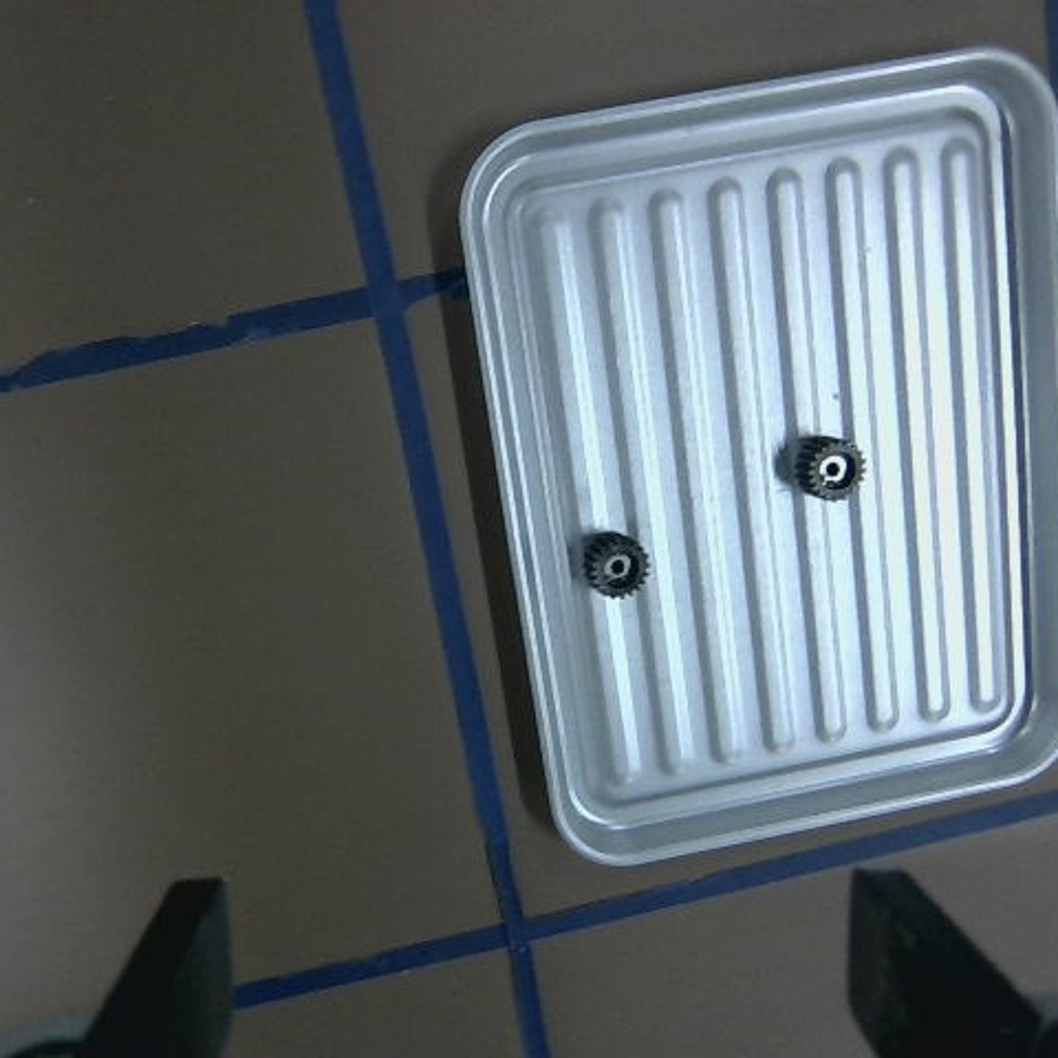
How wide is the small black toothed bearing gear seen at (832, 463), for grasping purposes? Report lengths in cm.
2.4 cm
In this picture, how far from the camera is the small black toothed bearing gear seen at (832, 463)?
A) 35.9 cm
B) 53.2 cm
A
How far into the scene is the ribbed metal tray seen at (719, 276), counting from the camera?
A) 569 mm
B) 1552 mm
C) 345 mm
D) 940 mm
C
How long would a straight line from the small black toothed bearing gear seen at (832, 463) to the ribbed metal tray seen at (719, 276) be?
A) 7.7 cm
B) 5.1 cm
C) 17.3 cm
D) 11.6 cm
A
